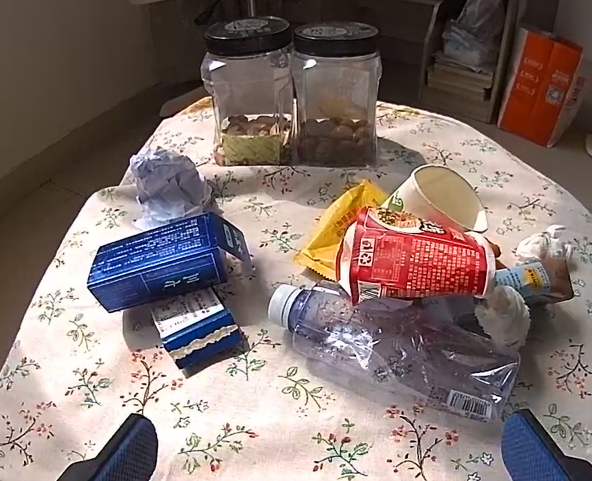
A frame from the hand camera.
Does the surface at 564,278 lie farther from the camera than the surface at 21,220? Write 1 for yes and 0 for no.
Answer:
0
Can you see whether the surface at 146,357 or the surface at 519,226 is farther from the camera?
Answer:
surface at 519,226
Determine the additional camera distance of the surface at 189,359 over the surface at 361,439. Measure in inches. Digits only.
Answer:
1.6
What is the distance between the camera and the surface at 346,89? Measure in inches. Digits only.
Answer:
17.0
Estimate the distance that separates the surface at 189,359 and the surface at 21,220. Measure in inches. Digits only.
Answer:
36.2
